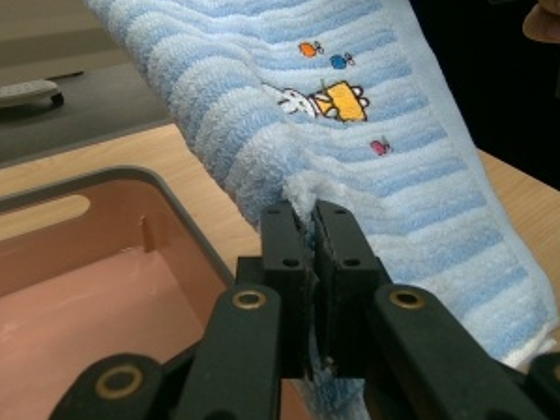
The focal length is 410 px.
Range to the point at column 79, row 75? Tell me briefly.
Looks like 198.8 cm.
Give the depth of the point at column 412, row 128 relative to the camera. Tell me briefly.
19.3 cm from the camera.
Say which is more distant from the camera: the point at column 392, row 291 or the point at column 427, row 255. Tell me briefly.
The point at column 427, row 255 is the farther one.
What is the depth value of the point at column 545, row 197? Tell me briefly.
Around 48.5 cm.
does the camera sit more than 2.9 cm from the point at column 261, row 338
True or false?
True.
